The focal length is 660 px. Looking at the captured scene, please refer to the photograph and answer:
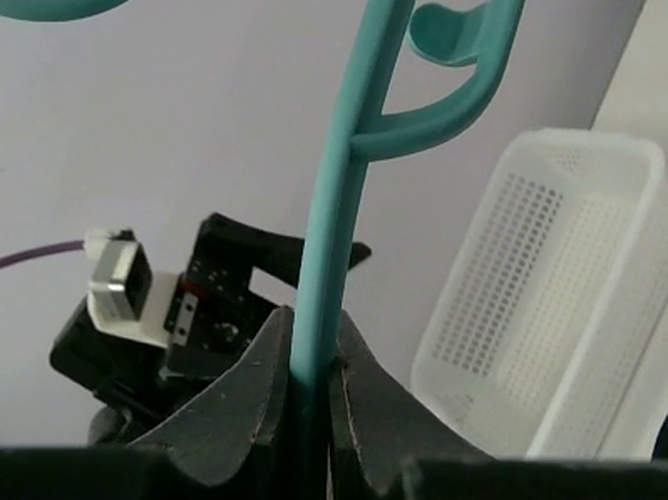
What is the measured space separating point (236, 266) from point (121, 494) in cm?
46.9

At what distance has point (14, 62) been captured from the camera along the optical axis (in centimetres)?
72.1

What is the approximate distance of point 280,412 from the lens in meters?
0.088

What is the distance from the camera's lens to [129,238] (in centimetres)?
44.4

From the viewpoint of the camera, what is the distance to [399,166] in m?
0.869

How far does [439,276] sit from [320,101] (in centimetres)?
29.5

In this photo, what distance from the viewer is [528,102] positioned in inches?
35.34

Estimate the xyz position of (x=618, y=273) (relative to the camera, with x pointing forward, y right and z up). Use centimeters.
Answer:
(57.1, 24.7, -2.0)

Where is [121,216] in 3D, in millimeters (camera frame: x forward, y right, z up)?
(789, -257, 41)

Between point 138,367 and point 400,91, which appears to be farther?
point 400,91

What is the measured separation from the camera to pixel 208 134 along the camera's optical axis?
2.606 feet

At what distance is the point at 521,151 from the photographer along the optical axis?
788 millimetres

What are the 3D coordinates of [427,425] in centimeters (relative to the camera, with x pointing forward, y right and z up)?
(8.3, 1.2, -2.2)

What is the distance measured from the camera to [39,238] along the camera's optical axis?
0.770 meters

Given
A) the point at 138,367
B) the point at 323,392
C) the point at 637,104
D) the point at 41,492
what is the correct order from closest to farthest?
the point at 41,492 → the point at 323,392 → the point at 138,367 → the point at 637,104

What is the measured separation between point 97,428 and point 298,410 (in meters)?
0.480

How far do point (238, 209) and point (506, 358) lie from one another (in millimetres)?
384

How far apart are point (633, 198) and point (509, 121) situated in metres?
0.236

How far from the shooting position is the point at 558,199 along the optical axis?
81.5 centimetres

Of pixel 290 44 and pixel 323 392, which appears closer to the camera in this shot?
pixel 323 392

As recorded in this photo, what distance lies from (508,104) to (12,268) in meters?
0.667

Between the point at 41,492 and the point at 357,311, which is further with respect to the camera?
the point at 357,311

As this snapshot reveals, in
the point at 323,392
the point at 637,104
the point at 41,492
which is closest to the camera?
the point at 41,492
